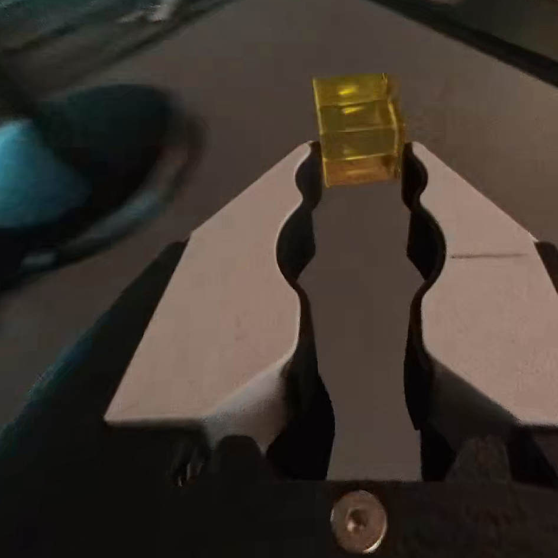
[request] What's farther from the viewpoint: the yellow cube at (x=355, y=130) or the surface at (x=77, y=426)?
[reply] The yellow cube at (x=355, y=130)
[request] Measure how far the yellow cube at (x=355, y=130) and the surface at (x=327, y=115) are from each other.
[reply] About 0.010 m
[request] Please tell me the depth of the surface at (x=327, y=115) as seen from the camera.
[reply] About 0.133 m
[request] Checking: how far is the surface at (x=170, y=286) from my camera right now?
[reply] About 0.091 m
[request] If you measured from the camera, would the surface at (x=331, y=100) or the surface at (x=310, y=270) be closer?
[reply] The surface at (x=331, y=100)
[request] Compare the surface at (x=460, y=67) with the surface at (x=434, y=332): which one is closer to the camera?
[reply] The surface at (x=434, y=332)
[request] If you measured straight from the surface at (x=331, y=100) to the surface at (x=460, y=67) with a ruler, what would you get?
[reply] About 0.386 m
